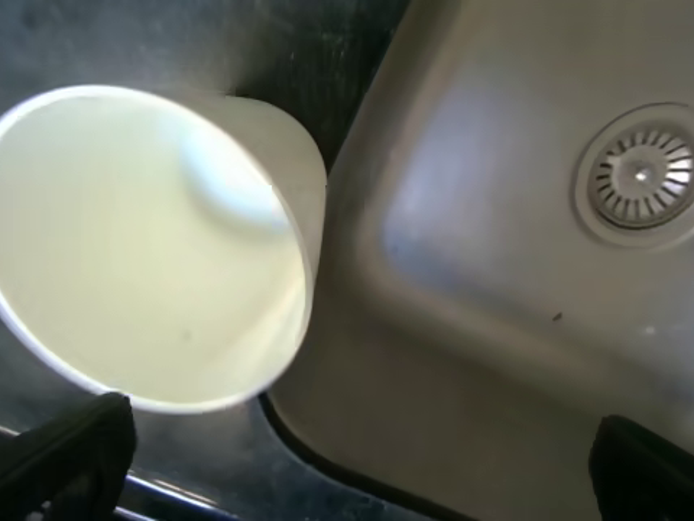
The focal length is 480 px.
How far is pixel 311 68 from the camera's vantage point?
0.170 m

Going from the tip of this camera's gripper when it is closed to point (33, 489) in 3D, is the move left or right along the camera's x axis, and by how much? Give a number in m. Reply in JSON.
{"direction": "left", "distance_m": 0.049}

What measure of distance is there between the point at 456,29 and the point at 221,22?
0.081 m

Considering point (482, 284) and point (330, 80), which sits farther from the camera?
point (482, 284)

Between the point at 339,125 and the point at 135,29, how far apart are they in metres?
0.078

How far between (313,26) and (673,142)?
14.0 cm

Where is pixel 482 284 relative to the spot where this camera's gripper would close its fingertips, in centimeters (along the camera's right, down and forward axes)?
(5.5, -2.5, 10.6)

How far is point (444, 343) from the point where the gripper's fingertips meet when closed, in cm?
12.3

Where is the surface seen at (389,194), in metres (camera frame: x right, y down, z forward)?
(0.017, -0.026, 0.191)

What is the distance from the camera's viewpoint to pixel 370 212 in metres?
0.194

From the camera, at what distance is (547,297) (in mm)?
203

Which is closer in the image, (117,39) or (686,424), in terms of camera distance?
(117,39)

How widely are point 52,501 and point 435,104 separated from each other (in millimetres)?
160

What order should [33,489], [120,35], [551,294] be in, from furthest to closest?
1. [551,294]
2. [120,35]
3. [33,489]

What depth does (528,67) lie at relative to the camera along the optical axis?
0.548ft

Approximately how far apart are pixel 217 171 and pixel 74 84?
6.2 cm

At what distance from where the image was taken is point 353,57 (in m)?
0.168

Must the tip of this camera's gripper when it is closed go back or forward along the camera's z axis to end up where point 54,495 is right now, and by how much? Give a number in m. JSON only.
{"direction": "back", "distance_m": 0.023}

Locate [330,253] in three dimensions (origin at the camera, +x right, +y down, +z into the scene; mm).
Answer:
(-7, -3, 200)

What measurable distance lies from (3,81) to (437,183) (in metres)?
0.169

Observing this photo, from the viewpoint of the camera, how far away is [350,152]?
0.597 ft

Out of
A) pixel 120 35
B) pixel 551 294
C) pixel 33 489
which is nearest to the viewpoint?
pixel 33 489

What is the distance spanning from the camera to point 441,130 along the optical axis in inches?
7.03

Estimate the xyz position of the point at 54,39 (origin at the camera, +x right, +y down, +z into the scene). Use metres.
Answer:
(-0.106, -0.080, 0.174)

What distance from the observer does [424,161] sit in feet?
0.603

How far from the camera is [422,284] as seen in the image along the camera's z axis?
0.674ft

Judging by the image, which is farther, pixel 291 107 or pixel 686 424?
pixel 686 424
